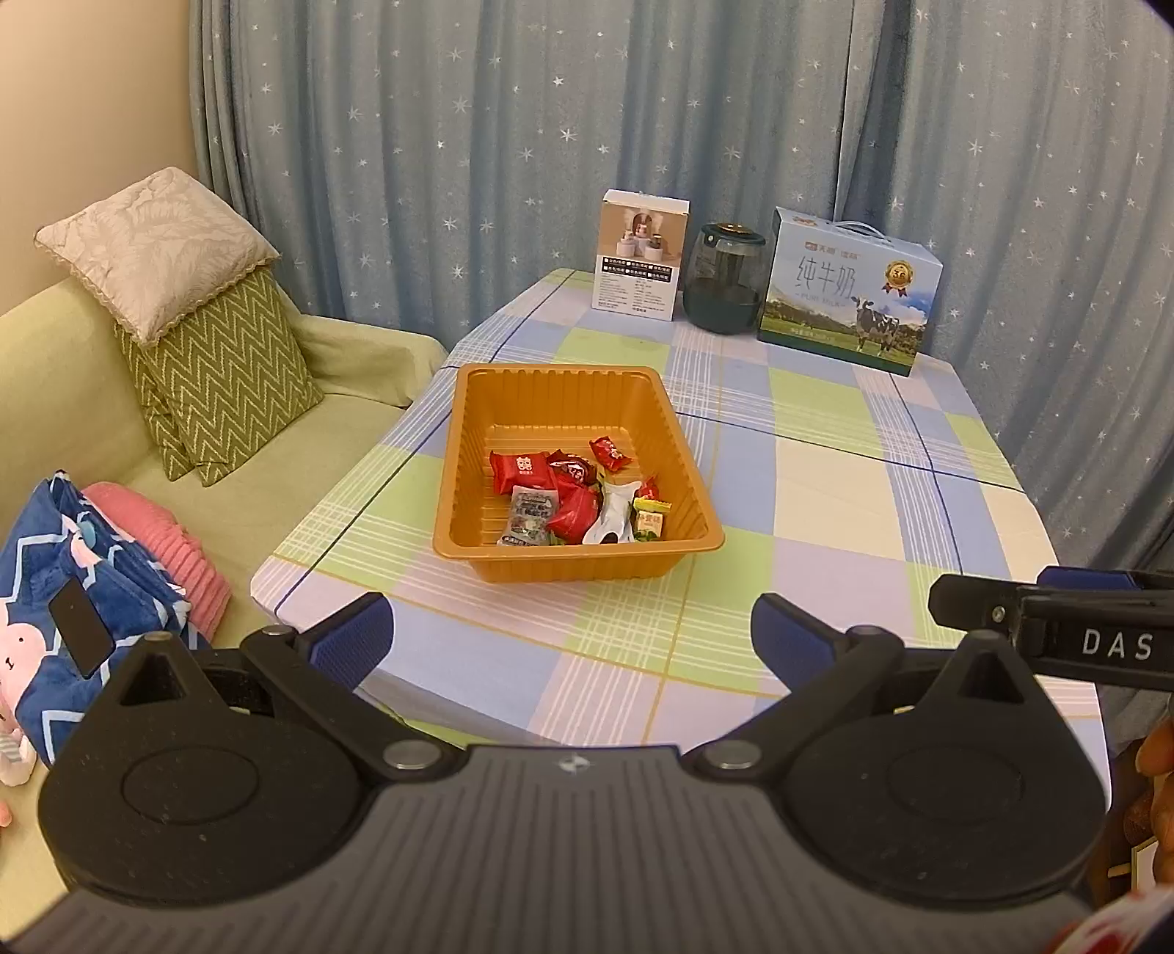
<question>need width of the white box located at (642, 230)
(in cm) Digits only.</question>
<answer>13.3</answer>
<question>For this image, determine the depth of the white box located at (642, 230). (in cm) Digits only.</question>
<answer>78.2</answer>
